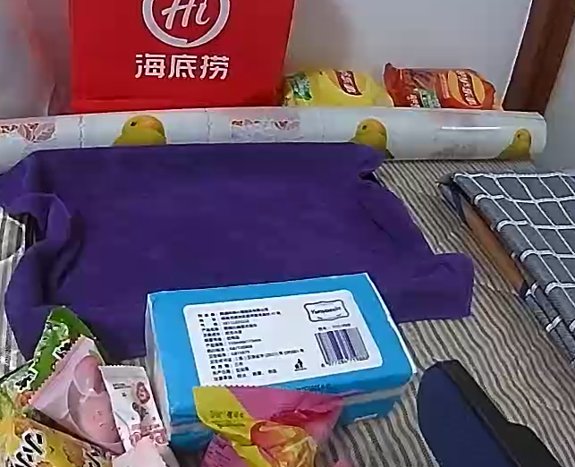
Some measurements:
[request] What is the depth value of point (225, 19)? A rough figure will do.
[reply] 51 centimetres
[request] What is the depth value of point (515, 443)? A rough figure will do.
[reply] 8 centimetres
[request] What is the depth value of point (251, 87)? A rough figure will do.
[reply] 57 centimetres
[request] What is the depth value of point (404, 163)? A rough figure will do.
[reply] 66 centimetres
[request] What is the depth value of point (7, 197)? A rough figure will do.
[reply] 45 centimetres
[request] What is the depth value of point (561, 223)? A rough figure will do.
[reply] 57 centimetres
